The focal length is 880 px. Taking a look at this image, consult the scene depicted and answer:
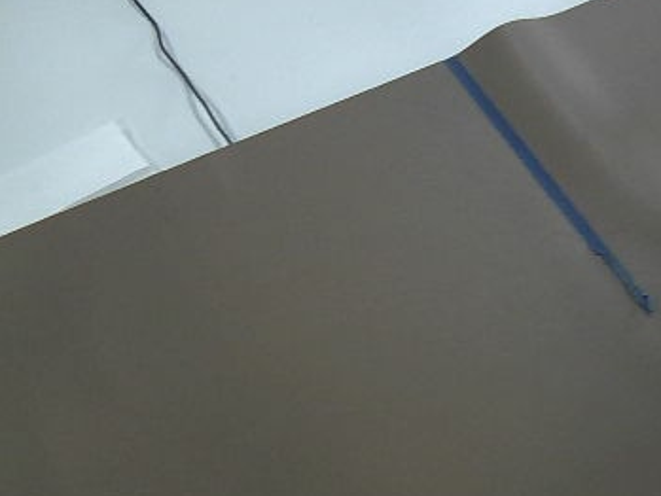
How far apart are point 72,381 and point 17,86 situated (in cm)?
39.0

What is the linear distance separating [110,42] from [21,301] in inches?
14.20

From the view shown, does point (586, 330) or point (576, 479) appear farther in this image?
point (586, 330)

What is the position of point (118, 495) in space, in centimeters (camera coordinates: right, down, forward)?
(-11.6, 13.6, 48.9)

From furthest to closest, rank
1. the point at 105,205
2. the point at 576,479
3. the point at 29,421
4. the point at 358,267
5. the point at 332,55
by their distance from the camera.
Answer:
the point at 332,55 > the point at 105,205 > the point at 358,267 > the point at 29,421 > the point at 576,479

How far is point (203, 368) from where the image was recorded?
1.737 feet

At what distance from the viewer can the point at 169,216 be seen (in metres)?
0.596

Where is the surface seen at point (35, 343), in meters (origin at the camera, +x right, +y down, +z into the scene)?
(-0.177, 0.058, 0.550)

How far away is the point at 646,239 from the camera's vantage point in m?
0.556

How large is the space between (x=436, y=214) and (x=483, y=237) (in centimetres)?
3.6

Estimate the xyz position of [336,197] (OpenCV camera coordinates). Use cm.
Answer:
(0.4, -3.3, 59.4)

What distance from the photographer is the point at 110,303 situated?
0.561 metres

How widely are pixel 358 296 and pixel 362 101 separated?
0.163 meters

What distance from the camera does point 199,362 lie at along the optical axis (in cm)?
53.2

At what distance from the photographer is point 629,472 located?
46.8cm

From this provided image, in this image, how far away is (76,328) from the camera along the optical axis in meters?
0.553

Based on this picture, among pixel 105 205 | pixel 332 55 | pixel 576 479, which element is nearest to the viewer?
pixel 576 479

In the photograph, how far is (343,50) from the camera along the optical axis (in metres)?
0.825

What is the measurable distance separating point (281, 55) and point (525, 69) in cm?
26.1

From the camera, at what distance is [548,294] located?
538mm

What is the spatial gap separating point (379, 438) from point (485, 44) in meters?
0.323

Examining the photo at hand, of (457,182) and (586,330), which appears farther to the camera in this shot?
(457,182)

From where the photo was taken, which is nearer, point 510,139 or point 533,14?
point 510,139
